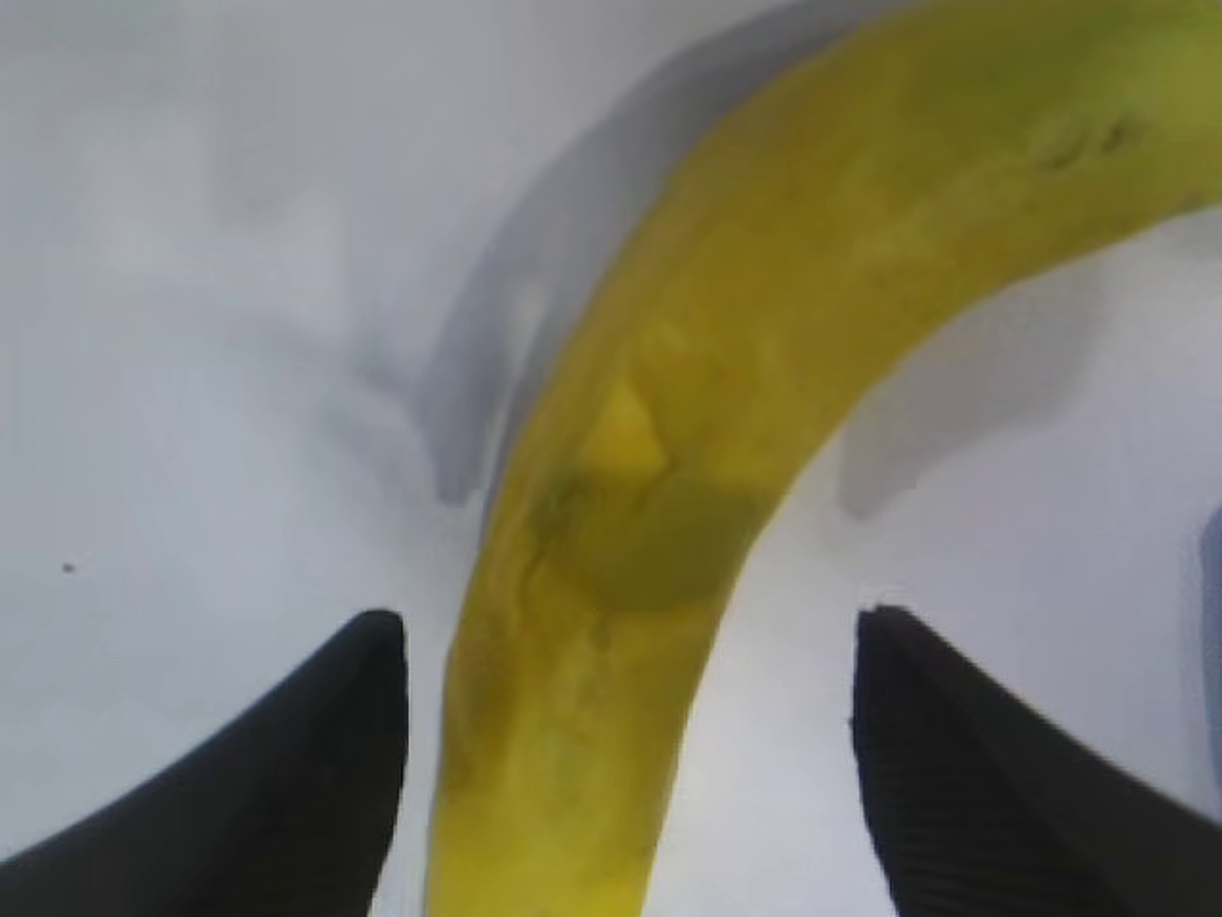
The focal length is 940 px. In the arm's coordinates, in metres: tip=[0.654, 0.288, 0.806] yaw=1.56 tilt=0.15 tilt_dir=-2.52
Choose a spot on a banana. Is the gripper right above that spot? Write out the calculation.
Banana: at (650, 497)
Where the gripper would land: (630, 674)
Offset right in the image ≈ 0.003 m
Offset up in the image ≈ 0.026 m
Image right, in the arm's axes = (cos(yaw), sin(yaw)) = (cos(1.56), sin(1.56)) = (0.011, 1.000)
Image up, in the arm's axes = (-sin(yaw), cos(yaw)) = (-1.000, 0.011)
Move = offset right × image right + offset up × image up = 0.003 × (0.011, 1.000) + 0.026 × (-1.000, 0.011) = (-0.026, 0.003) m
New position = tip + move = (0.654, 0.288) + (-0.026, 0.003) = (0.628, 0.291) m
Length of the move = √((-0.026)² + 0.003²) = 0.026 m
Lined up (within 0.02 m)? 0.026 ≥ 0.02, so no
